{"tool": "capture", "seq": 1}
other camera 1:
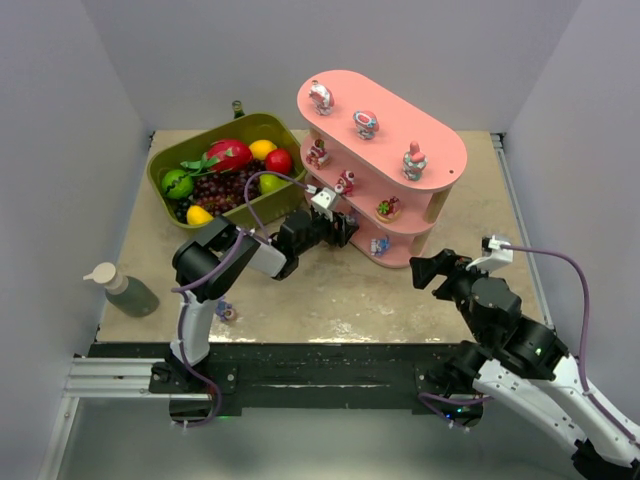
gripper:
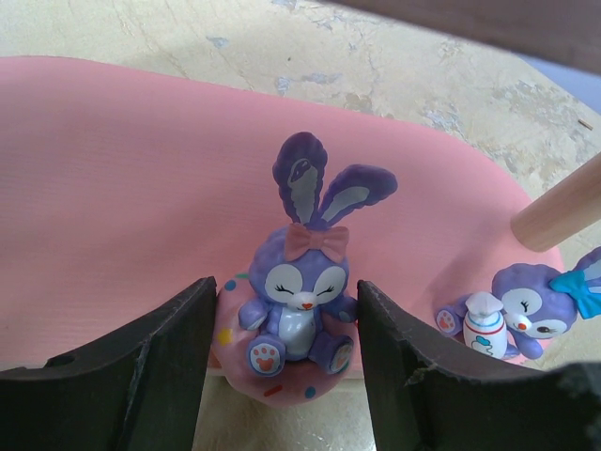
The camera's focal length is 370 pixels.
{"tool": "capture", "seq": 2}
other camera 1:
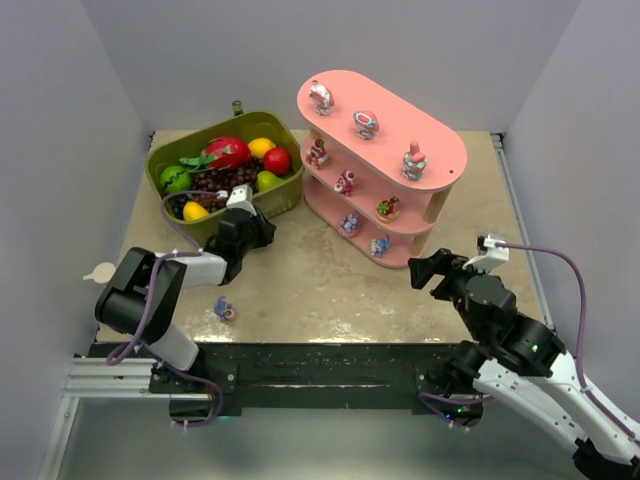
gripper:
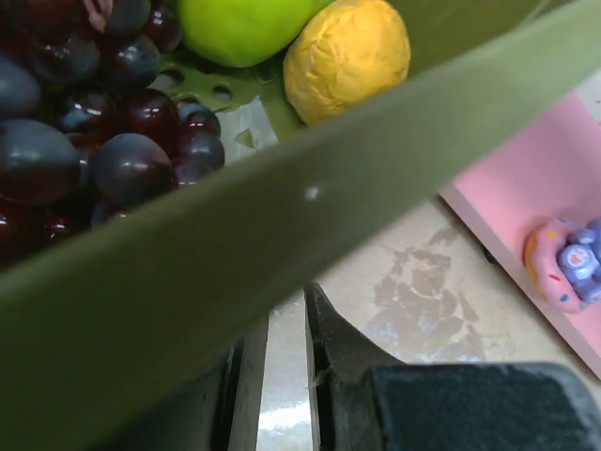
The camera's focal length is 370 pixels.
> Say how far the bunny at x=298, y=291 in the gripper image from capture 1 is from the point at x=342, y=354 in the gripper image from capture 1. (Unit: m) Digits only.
0.031
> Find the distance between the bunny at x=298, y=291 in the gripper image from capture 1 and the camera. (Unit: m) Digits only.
0.123
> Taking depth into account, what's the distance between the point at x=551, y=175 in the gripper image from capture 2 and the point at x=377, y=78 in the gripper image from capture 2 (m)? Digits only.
0.196
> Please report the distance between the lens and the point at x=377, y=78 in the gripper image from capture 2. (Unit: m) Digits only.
0.154
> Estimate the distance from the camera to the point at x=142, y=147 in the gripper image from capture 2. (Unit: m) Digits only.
0.119
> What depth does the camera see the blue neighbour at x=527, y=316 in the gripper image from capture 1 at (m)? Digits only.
0.155
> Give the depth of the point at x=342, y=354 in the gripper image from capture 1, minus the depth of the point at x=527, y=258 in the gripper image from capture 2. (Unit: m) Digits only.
-0.100
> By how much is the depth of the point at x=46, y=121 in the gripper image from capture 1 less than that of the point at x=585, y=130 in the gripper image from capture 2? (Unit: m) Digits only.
0.115
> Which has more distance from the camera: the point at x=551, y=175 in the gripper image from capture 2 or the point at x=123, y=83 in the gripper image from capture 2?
point at x=551, y=175 in the gripper image from capture 2
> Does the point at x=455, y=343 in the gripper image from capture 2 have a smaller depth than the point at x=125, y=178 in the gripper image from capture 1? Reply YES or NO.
NO
